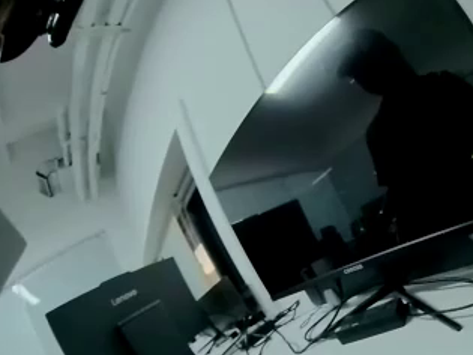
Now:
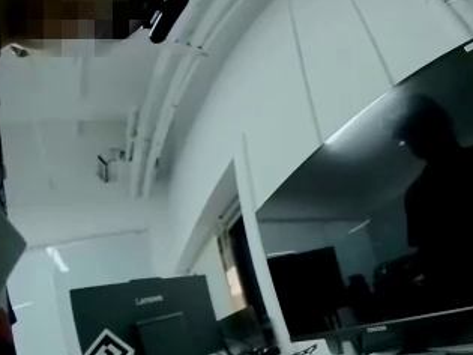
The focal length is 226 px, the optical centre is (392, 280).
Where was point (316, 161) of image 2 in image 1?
[261, 113]
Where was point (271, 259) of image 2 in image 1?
[235, 225]
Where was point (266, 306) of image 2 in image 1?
[241, 273]
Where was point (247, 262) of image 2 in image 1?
[212, 234]
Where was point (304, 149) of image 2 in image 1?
[248, 101]
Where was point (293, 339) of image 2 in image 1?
[274, 297]
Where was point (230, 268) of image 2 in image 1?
[197, 246]
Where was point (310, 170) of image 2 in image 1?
[256, 124]
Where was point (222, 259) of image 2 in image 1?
[187, 238]
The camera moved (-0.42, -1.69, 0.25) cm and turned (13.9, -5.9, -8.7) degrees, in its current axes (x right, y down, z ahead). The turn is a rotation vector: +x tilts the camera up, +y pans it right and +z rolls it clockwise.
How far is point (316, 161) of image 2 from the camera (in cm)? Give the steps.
In image 1: (261, 113)
Lens distortion: too large to triangulate
Depth ~ 39.8 cm
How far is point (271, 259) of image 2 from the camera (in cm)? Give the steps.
In image 1: (235, 225)
Lens distortion: too large to triangulate
Depth ~ 54.3 cm
